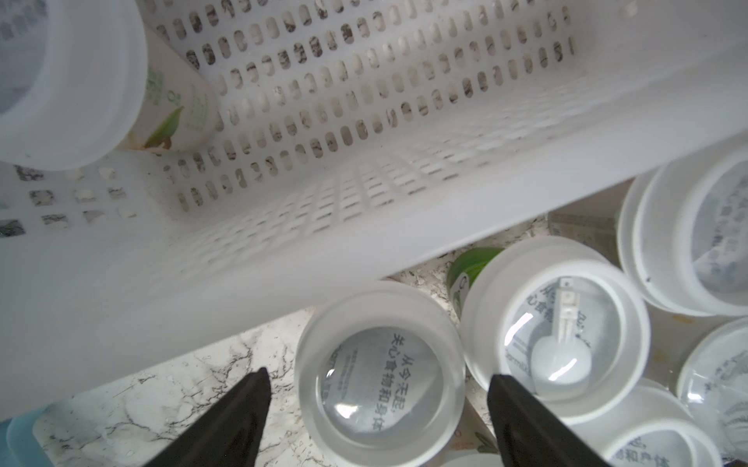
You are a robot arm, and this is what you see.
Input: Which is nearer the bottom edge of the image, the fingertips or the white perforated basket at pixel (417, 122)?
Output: The fingertips are closer to the bottom edge than the white perforated basket at pixel (417, 122).
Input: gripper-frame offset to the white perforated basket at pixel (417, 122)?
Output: The TCP reaches the white perforated basket at pixel (417, 122) after a tool-frame translation of 23 millimeters right, 75 millimeters up and 106 millimeters forward.
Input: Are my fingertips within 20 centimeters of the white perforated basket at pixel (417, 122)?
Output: Yes
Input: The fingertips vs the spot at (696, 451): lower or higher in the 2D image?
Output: In the 2D image, the fingertips appear higher than the spot at (696, 451).
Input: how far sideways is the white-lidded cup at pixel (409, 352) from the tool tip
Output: For the white-lidded cup at pixel (409, 352): 12 millimeters right.
